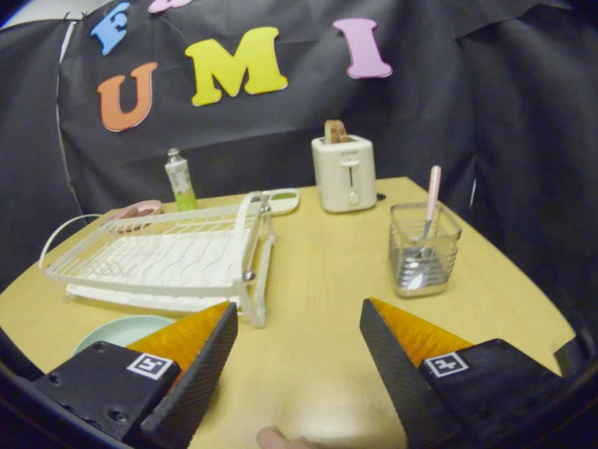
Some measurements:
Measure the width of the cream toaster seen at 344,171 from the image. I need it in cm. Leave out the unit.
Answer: 12.9
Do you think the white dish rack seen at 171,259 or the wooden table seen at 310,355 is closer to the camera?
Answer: wooden table
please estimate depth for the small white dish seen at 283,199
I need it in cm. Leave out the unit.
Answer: 67.2
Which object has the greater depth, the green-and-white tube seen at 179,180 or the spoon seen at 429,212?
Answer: green-and-white tube
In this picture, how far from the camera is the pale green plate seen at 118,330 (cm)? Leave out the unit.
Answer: 21.1
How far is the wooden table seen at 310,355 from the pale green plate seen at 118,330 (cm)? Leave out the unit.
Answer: 24.4
